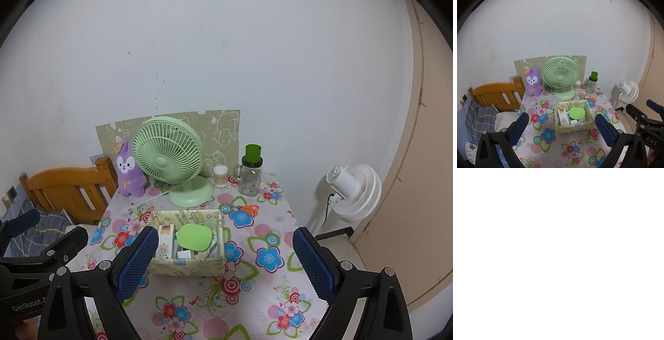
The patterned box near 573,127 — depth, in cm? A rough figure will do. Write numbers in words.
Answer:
thirty-five centimetres
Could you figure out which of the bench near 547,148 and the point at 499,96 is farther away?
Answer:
the point at 499,96
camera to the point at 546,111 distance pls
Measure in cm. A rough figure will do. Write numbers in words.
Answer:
fifty-two centimetres
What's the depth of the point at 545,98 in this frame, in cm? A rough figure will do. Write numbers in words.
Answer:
sixty-two centimetres
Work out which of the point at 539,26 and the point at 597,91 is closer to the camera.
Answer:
the point at 539,26
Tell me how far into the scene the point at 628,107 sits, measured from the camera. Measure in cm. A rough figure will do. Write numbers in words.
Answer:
eleven centimetres
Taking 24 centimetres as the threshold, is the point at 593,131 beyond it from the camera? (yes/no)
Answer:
yes
